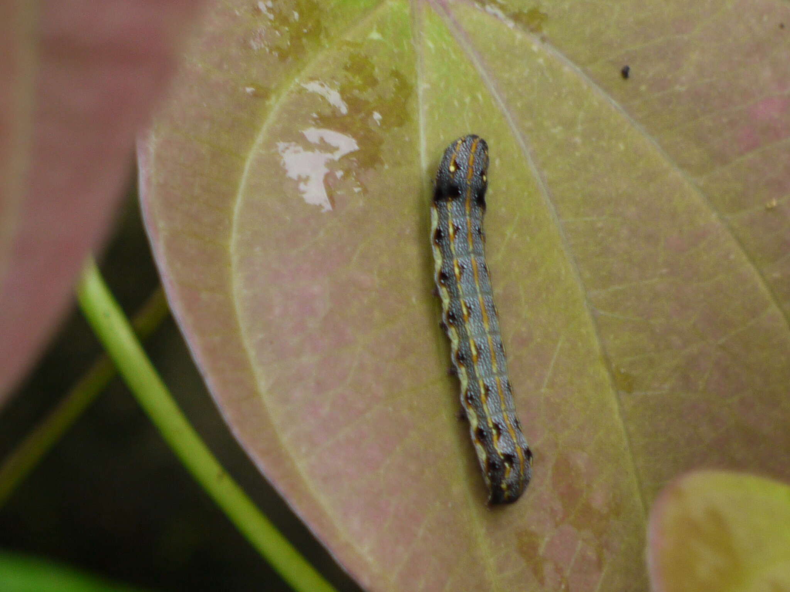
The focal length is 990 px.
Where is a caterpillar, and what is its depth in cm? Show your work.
Pixel: (475, 318)
Endpoints: (449, 144), (503, 501)
Apparent span = √((503 − 449)² + (501 − 144)²) = 361 px
Physical span ≈ 3.2 cm
Depth = focal length × physical span ÷ apparent span = 990 × 3.2 ÷ 361 = 8.8 cm
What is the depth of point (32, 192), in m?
0.048
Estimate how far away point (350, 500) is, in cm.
7.6
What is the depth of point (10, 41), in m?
0.048
